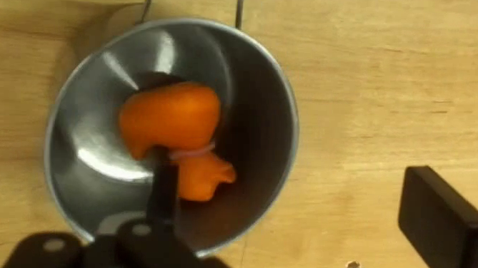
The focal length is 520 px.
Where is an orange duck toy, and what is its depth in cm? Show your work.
Location: (171, 113)
Edges: (163, 86), (188, 199)
Size in the image = √((188 − 163)² + (199 − 86)²) = 116 px
Real size ≈ 5.0 cm
Distance from the camera = focal length × real size / size in the image = 520 × 5.0 / 116 = 22.4 cm
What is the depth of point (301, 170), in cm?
29.4
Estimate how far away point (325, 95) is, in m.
0.280
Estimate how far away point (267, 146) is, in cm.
22.4
